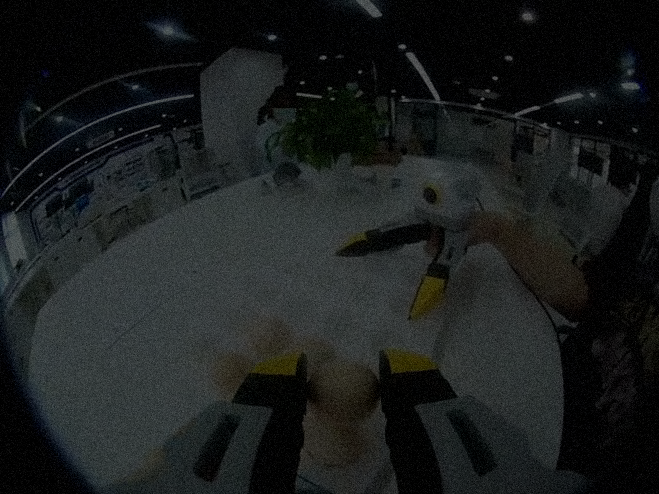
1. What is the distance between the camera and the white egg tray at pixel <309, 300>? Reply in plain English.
It's 24.2 cm away.
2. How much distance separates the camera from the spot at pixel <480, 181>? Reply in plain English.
I'd say 22.7 cm.
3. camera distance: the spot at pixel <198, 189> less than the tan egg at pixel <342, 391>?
no
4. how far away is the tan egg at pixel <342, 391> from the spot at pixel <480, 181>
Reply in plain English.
That's roughly 27.7 cm.
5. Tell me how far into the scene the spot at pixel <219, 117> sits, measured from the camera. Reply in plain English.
About 244.4 cm.
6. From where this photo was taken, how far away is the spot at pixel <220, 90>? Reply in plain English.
Looks like 222.3 cm.
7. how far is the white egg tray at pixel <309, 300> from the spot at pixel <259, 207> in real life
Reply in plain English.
Just about 47.9 cm.
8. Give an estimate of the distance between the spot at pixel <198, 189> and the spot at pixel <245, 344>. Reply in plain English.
It's about 263.8 cm.
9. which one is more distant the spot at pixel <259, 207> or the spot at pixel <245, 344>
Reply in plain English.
That's the spot at pixel <259, 207>.
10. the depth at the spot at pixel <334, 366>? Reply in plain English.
Roughly 9.7 cm from the viewpoint.
